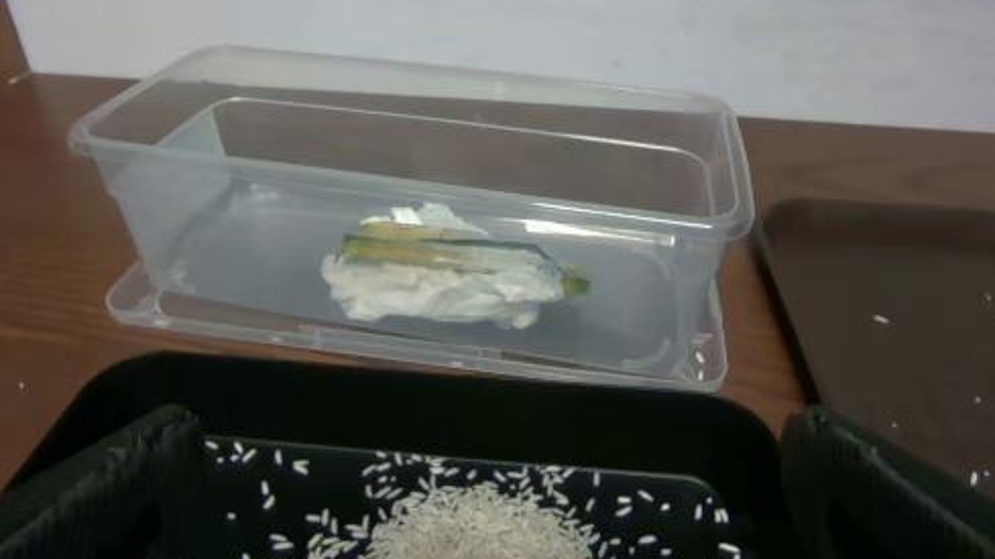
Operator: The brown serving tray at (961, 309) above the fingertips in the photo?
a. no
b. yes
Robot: b. yes
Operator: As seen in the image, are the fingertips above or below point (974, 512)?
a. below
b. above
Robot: b. above
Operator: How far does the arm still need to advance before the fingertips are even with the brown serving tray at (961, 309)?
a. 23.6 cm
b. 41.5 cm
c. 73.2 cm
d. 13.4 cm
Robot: a. 23.6 cm
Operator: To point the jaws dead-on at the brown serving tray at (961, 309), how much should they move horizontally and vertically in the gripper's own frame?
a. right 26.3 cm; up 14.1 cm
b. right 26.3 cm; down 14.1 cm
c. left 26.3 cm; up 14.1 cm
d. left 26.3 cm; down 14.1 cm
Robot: b. right 26.3 cm; down 14.1 cm
